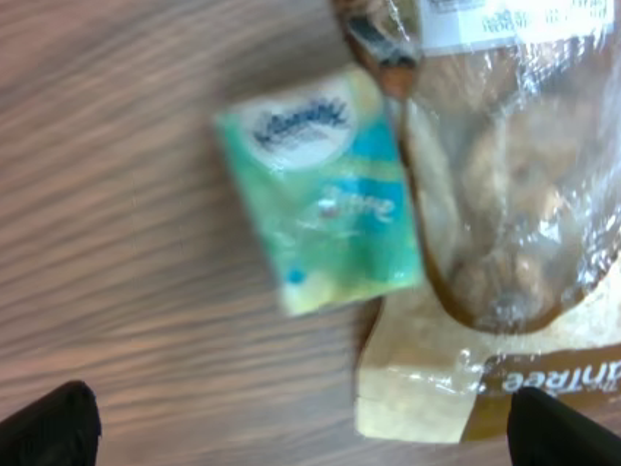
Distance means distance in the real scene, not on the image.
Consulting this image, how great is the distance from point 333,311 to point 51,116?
0.130m

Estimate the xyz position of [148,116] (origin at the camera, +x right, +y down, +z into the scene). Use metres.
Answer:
(-0.058, -0.042, 0.171)

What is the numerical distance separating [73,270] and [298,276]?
96 mm

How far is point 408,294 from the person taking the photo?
17.5 centimetres

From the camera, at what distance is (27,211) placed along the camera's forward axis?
18.4 centimetres

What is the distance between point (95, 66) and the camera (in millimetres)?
166

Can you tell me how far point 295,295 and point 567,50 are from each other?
11.2 centimetres

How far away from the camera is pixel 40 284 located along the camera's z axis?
195 millimetres

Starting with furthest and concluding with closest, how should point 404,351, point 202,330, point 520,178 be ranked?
point 202,330, point 404,351, point 520,178

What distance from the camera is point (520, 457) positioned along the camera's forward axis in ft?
0.293

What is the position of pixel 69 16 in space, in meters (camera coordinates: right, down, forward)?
(-0.082, -0.073, 0.161)

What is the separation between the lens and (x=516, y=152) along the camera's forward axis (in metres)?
0.145

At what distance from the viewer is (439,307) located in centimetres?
17.1

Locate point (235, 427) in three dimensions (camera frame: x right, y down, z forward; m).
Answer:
(-0.034, 0.090, 0.219)

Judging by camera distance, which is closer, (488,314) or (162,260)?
(488,314)

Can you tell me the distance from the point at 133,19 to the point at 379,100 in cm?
8.9

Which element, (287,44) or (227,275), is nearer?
(287,44)

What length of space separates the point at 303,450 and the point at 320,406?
27 mm

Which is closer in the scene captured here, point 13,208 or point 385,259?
point 385,259

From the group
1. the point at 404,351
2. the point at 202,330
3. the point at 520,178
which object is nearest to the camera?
the point at 520,178

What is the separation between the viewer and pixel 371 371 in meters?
0.186

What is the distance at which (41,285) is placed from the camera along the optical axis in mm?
195

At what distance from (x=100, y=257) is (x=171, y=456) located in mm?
104
